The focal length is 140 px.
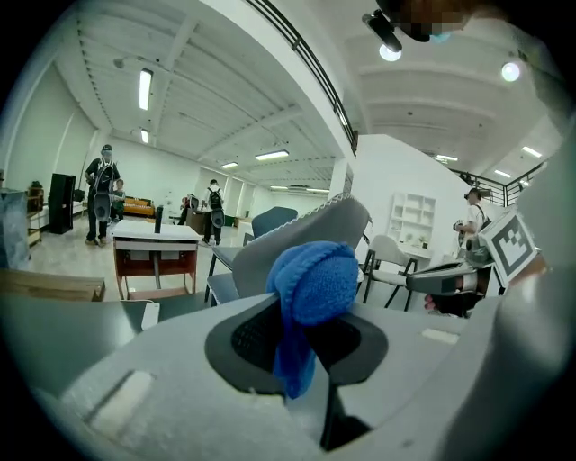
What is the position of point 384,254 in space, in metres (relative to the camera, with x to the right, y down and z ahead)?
(1.022, 0.281, 1.274)

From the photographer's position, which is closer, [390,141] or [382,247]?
[382,247]

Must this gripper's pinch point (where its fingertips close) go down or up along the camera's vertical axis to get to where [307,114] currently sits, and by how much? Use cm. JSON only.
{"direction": "up", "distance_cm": 179.6}

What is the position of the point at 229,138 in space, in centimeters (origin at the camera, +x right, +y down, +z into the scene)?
(-158.8, -240.9, 307.9)

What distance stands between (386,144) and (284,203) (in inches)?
185.07

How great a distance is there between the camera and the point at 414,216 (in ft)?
8.069

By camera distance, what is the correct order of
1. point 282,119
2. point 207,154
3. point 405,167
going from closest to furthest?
point 282,119 → point 405,167 → point 207,154

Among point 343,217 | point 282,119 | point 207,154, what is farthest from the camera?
point 207,154

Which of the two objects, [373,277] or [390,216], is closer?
[373,277]

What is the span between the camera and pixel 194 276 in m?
0.932

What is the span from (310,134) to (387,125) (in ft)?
16.730

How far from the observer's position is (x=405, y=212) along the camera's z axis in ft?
8.418

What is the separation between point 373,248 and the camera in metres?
1.321

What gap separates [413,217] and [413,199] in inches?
16.71

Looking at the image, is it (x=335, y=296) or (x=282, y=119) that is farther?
(x=282, y=119)

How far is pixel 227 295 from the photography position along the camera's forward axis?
457 millimetres

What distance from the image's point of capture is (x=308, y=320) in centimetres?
7.7

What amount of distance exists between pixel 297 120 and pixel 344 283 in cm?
297.3

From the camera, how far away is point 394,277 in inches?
39.07

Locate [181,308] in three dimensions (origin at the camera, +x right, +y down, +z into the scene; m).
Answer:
(-0.761, 0.566, 0.726)

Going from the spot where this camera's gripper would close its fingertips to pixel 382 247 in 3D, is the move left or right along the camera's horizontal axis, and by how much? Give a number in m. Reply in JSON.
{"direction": "right", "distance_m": 0.999}

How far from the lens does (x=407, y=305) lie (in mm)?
945

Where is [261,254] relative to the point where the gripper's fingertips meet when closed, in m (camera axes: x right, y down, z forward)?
(-0.054, -0.010, 0.111)

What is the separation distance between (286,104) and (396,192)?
2.972m

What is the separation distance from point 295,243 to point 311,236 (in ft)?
0.088

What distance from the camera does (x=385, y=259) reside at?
4.170 feet

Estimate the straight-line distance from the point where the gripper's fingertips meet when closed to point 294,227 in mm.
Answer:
111
